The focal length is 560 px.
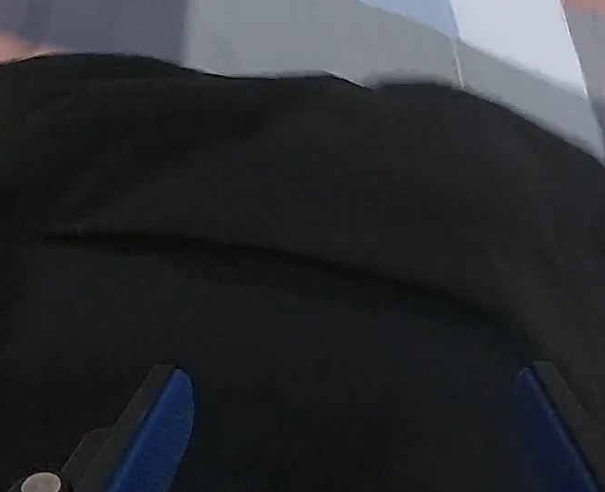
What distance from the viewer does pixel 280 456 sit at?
0.233 m

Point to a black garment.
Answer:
(318,224)

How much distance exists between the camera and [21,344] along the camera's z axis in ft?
0.751

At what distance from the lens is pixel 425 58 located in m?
0.499

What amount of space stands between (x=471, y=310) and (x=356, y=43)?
11.77 inches

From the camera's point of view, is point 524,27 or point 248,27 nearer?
point 248,27

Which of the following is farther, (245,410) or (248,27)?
(248,27)

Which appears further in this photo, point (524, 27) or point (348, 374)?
point (524, 27)

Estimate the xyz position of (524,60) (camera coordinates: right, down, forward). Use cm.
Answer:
(23.8, -20.0, 55.2)

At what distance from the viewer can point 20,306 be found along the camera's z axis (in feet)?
0.779

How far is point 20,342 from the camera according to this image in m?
0.230

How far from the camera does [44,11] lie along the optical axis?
37.7 cm

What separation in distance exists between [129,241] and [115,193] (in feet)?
0.080

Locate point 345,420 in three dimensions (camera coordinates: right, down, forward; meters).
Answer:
(0.018, 0.077, 0.240)

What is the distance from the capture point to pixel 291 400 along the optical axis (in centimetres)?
24.0

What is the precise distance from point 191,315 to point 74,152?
10.1cm

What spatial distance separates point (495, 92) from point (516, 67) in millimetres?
60

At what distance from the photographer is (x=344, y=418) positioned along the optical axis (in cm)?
24.0
